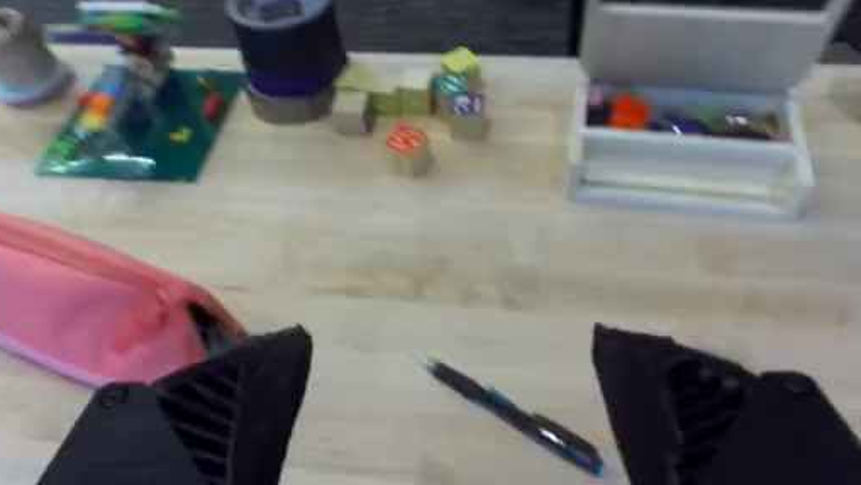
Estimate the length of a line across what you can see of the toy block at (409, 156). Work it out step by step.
Physical size ≈ 4.2 cm
Opposite edges: (409, 126), (409, 175)
Apparent size = 175 − 126 = 49 px
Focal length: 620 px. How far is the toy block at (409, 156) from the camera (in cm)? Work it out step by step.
Distance from the camera = focal length × physical size / apparent size = 620 × 4.2 / 49 = 53.1 cm
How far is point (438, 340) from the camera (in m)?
0.454
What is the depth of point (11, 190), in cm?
57.0
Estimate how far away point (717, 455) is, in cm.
11.6
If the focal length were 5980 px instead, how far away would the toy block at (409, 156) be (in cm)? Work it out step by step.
Distance from the camera = focal length × physical size / apparent size = 5980 × 4.2 / 49 = 512.6 cm
